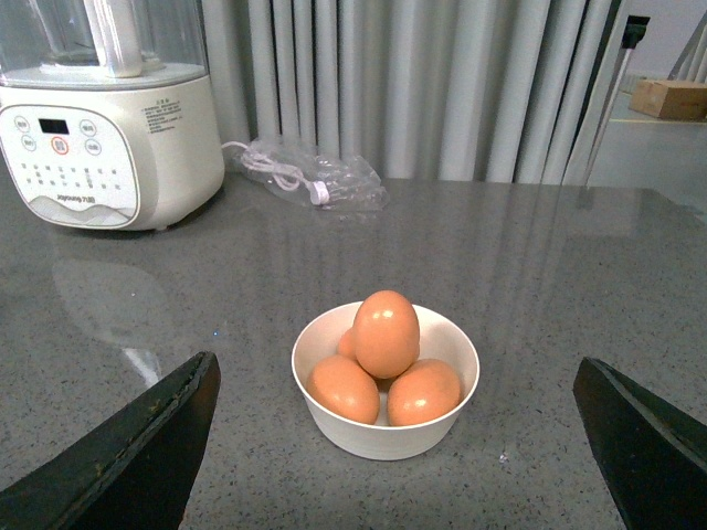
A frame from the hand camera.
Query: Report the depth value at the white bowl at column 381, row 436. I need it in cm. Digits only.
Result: 24.2
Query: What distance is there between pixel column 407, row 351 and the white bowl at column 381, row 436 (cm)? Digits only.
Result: 5.4
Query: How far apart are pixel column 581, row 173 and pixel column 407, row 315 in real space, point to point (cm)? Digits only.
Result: 58.5
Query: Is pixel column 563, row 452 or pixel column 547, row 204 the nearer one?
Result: pixel column 563, row 452
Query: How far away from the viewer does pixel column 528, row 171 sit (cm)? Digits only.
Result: 71.1
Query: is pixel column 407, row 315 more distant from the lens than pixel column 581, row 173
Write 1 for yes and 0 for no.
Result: 0
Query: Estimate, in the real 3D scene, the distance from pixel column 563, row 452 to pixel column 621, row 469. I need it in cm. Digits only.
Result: 21.9
